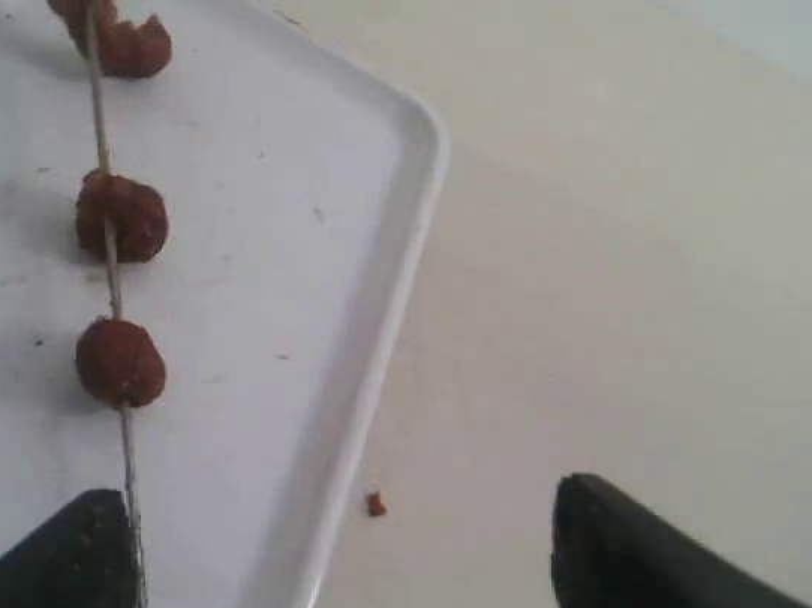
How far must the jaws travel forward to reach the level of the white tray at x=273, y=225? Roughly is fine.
0.17 m.
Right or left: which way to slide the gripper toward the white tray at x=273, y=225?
Left.
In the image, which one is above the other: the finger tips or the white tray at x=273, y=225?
The white tray at x=273, y=225.
